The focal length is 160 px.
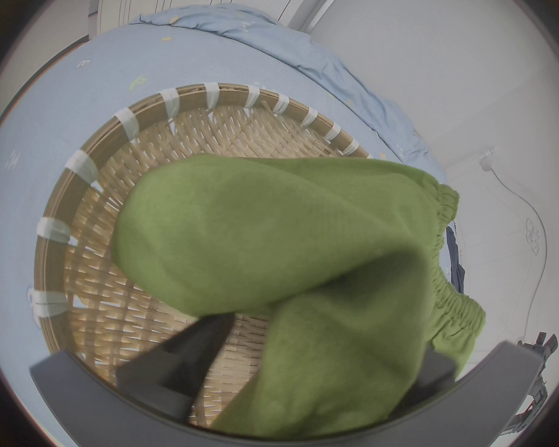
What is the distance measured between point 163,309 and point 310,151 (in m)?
0.172

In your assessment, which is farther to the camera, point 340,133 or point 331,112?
point 331,112

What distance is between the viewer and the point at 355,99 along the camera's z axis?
36.8 centimetres

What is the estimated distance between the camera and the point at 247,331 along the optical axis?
0.114 metres

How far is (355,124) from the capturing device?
0.348m

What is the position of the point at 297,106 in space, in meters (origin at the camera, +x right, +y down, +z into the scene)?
(0.014, -0.095, 0.111)

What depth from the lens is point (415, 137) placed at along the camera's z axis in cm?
49.3

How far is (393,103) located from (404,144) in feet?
0.922

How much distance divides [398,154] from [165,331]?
661 mm

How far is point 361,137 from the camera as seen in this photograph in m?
0.331

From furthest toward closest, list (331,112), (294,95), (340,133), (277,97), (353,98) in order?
(353,98), (331,112), (294,95), (340,133), (277,97)

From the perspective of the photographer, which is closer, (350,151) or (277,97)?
(277,97)

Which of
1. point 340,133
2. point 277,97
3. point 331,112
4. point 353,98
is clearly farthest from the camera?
point 353,98

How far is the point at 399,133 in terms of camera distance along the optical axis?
16.26 inches

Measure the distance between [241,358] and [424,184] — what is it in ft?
0.672

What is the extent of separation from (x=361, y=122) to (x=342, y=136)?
36.4 centimetres

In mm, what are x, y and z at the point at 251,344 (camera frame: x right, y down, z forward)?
(-23, 100, 112)

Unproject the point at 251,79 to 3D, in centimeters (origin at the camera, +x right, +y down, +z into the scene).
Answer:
(-5.3, -26.0, 22.6)

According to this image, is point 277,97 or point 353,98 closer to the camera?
point 277,97

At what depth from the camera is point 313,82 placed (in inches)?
13.14

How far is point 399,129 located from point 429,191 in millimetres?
514

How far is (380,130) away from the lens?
0.399m

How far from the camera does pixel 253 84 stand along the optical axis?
22.3 centimetres
